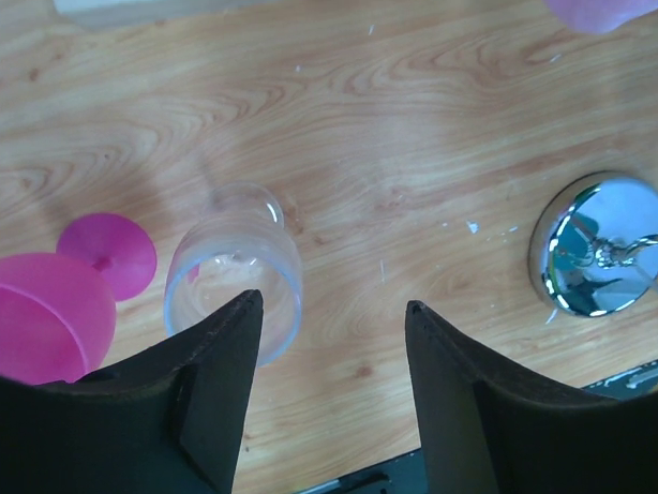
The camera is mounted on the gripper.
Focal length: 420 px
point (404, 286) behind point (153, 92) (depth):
80 mm
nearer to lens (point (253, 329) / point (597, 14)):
point (253, 329)
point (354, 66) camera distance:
331 mm
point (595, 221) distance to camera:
384 mm
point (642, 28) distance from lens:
363 mm
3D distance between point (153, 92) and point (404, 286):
265 mm
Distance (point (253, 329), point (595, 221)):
372 mm
